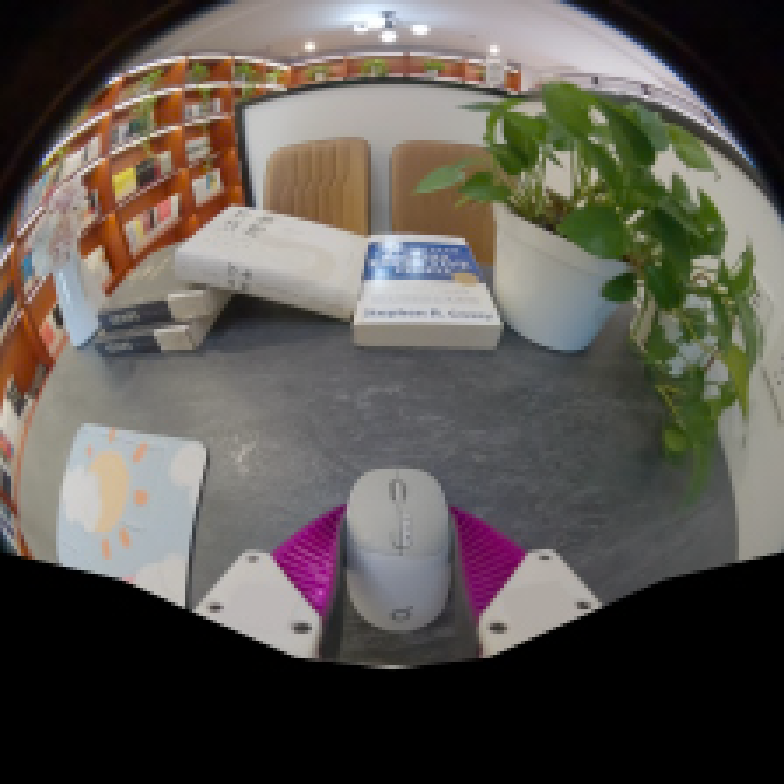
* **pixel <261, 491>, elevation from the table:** 0 centimetres
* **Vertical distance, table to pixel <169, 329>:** 3 centimetres
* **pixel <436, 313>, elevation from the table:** 3 centimetres
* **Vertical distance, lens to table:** 20 centimetres
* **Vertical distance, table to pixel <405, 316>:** 3 centimetres
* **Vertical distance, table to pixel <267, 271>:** 7 centimetres
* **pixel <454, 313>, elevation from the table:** 3 centimetres
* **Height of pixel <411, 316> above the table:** 3 centimetres
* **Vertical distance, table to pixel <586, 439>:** 0 centimetres
